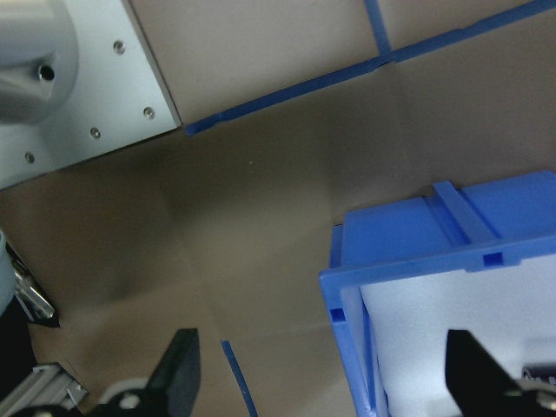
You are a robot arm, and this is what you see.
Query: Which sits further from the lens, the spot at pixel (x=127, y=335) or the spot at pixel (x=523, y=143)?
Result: the spot at pixel (x=127, y=335)
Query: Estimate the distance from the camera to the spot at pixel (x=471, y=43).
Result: around 31.8 cm
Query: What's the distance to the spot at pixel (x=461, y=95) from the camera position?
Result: around 33.2 cm
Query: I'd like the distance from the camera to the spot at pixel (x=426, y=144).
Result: around 34.9 cm
